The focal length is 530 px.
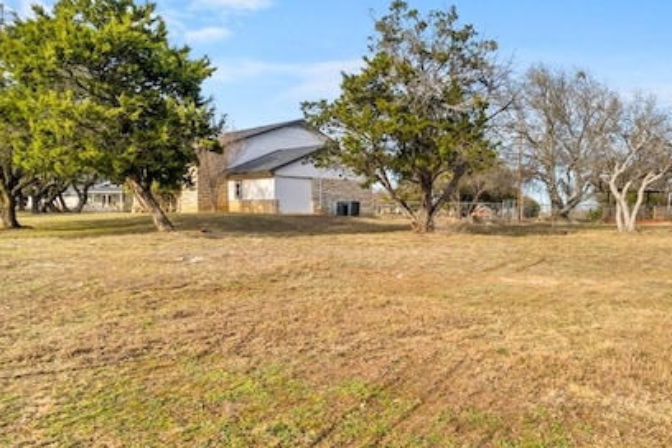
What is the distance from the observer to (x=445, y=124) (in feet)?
55.6

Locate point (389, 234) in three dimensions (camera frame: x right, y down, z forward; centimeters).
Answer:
(186, 36, 1787)

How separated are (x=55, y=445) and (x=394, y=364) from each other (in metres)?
2.43

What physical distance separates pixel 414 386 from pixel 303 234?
13.5 m

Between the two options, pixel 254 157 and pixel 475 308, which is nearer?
pixel 475 308

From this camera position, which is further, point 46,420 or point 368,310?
point 368,310

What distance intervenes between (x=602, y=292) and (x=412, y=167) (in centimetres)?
1089

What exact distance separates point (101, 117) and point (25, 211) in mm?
27623

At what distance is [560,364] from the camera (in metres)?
4.28

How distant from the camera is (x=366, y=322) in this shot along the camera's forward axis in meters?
5.84

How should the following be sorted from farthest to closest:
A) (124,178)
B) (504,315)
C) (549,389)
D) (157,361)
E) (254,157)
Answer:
(254,157) > (124,178) > (504,315) > (157,361) > (549,389)

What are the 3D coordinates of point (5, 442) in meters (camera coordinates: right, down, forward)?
(-1.85, 1.23, 3.17)

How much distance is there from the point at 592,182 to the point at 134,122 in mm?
24115

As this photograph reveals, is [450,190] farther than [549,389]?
Yes

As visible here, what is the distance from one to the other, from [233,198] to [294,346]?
2859 cm

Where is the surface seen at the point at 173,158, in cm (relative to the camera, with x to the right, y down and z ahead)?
(-432, -175, 1483)

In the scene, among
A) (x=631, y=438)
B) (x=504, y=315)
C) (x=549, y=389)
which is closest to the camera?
(x=631, y=438)

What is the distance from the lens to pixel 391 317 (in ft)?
19.9

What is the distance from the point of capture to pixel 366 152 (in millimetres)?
17775

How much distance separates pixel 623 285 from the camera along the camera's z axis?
26.8 ft

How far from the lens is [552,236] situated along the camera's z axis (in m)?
18.4

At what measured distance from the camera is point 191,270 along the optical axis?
923 centimetres

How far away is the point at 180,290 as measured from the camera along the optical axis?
24.9 ft
